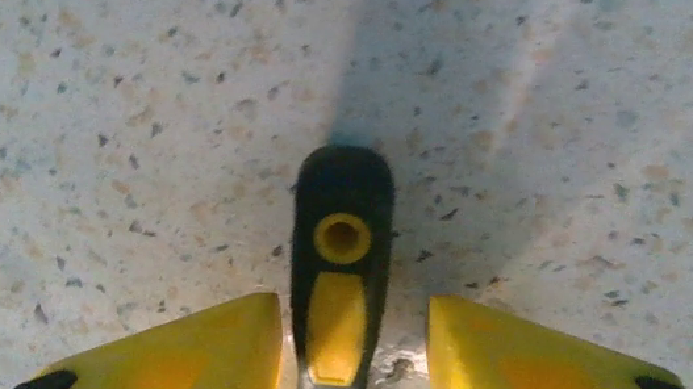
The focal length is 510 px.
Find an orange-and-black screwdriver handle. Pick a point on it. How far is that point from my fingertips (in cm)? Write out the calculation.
Where the fingertips would meet: at (352, 322), depth ≈ 9.3 cm
Orange-and-black screwdriver handle: at (343, 187), depth ≈ 7.5 cm
Ahead = object depth - fingertip depth = 7.5 - 9.3 = -1.8 cm
Right of the fingertips ≈ -0.2 cm
Down from the fingertips ≈ -2.7 cm
Distance = sqrt(ahead^2 + right^2 + down^2) = sqrt((-1.8)^2 + (-0.2)^2 + (-2.7)^2) = 3.3 cm
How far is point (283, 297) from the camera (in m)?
0.10
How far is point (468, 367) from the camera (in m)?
0.07
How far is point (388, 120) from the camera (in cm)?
8.7
